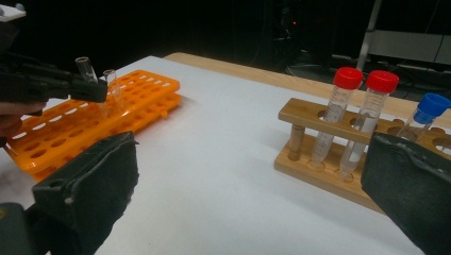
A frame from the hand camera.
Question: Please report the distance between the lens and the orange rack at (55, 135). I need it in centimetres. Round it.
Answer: about 30 cm

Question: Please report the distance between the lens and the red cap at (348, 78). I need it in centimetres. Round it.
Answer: about 19 cm

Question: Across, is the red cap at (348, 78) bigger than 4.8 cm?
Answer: no

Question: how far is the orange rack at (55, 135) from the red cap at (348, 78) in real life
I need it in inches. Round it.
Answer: about 14 in

